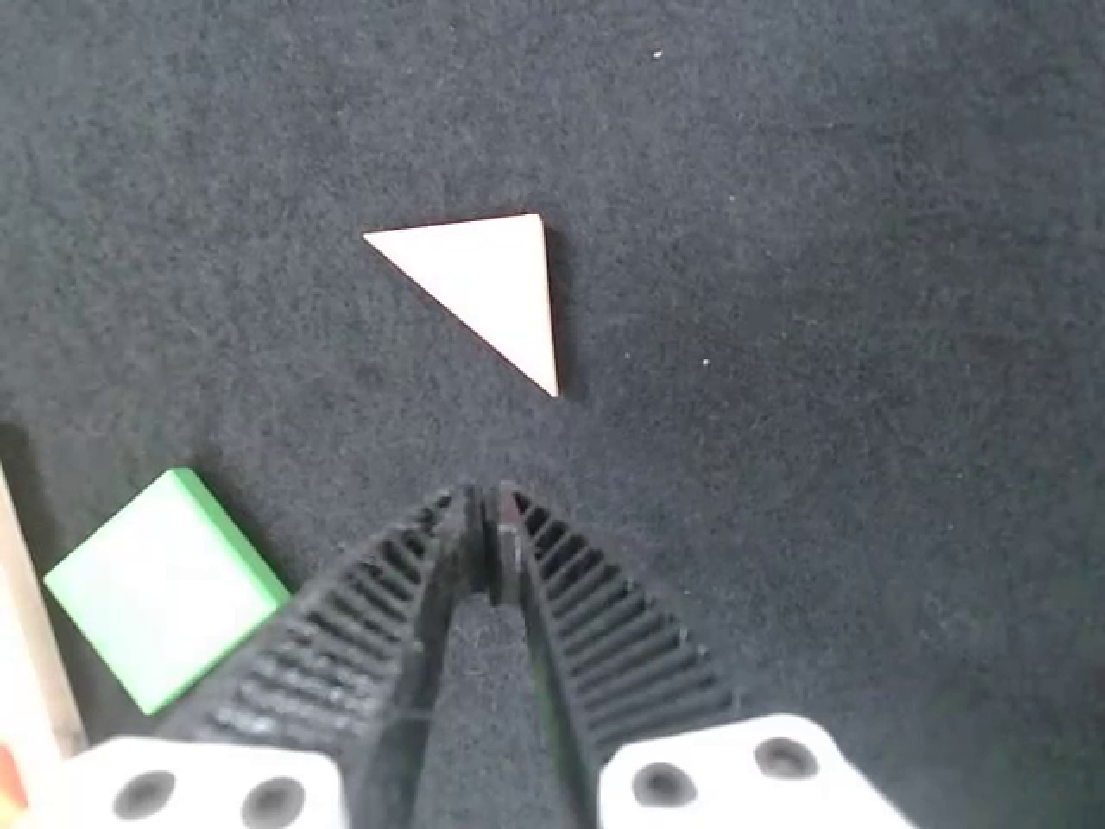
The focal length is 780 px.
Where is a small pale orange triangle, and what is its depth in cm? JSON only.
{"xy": [486, 285], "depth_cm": 16.2}
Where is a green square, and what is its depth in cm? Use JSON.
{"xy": [164, 589], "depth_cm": 15.8}
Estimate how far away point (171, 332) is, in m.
0.168
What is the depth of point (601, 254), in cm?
16.1
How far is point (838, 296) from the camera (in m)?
0.157
